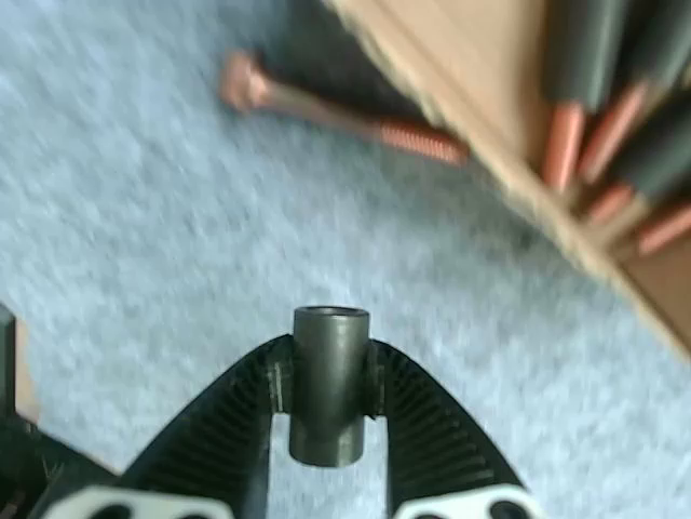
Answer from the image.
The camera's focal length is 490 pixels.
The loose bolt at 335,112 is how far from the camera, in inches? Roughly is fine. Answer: 5 inches
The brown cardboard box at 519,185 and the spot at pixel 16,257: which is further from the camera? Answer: The spot at pixel 16,257
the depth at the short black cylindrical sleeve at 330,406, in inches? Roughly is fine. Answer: 5 inches
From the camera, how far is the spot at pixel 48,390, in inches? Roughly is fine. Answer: 8 inches
